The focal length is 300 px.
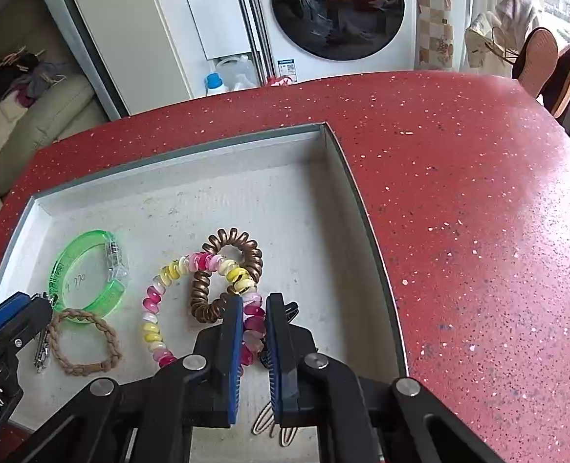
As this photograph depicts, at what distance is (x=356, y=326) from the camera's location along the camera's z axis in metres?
0.155

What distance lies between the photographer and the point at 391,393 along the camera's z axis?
6.4 centimetres

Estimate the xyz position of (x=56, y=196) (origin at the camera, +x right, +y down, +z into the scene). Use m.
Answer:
(-0.217, -0.033, 0.225)

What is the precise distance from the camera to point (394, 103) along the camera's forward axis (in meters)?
0.278

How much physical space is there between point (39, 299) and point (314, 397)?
169 mm

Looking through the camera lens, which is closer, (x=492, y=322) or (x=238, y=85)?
(x=492, y=322)

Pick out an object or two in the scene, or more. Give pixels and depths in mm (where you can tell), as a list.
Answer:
- braided brown bracelet (83, 343)
- green plastic bangle (83, 265)
- grey tray (358, 209): 163 mm
- red counter (479, 212): 191 mm
- brown spiral hair tie (232, 241)

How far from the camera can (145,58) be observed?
0.758m

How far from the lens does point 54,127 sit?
2.101 feet

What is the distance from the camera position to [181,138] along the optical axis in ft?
0.945

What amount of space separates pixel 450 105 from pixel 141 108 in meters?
0.988

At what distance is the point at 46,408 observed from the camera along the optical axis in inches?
5.18

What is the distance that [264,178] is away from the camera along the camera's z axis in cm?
23.0

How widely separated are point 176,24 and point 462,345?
1.062m

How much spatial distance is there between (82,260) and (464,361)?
27.8 centimetres

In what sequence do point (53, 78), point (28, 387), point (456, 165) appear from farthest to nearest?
1. point (53, 78)
2. point (456, 165)
3. point (28, 387)

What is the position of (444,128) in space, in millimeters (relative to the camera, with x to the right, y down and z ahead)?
(156, -96, 248)

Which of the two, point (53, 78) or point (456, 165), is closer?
point (456, 165)
